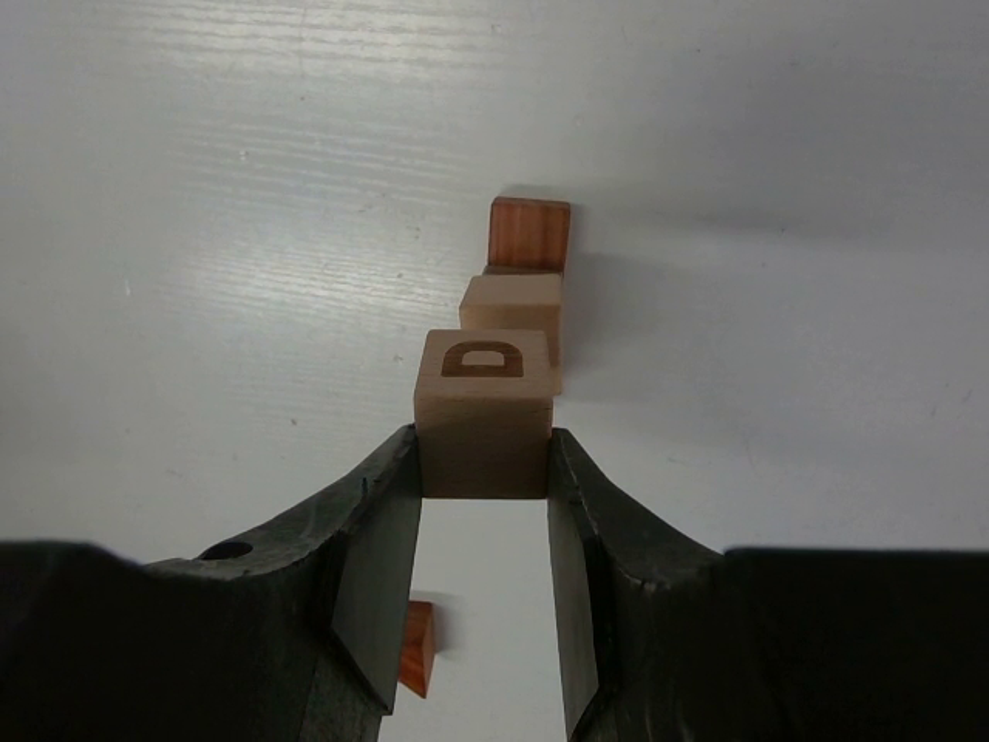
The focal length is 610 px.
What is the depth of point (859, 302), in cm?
24.2
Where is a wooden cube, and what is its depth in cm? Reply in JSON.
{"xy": [482, 410], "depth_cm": 13.2}
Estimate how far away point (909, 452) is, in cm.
27.1
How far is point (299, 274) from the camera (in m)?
0.256
